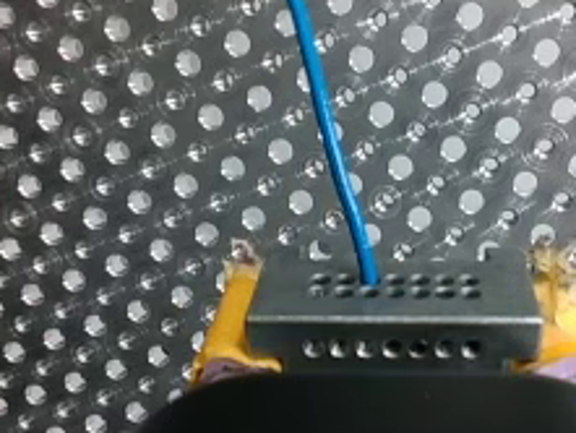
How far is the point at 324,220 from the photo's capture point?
0.961ft

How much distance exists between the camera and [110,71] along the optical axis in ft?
0.988

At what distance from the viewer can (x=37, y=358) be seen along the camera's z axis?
340 mm

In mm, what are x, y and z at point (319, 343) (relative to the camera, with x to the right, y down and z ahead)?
(4, 18, 113)

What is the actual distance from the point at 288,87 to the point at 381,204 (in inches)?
2.12

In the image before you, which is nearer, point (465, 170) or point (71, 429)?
point (465, 170)

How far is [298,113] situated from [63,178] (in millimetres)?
97

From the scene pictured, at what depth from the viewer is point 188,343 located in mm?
320

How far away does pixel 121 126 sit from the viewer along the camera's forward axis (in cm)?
30.5

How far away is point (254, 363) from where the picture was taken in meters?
0.115

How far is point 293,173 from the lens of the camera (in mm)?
291

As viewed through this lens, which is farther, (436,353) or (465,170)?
(465,170)

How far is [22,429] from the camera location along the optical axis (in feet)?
1.155

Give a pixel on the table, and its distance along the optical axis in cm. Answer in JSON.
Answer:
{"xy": [37, 121], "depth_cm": 31.4}

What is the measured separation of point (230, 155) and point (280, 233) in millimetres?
34

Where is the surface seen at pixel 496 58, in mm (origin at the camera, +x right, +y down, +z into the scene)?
(71, -54, 262)

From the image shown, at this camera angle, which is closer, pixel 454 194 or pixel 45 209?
pixel 454 194

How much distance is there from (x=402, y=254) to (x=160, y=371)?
11.3 centimetres
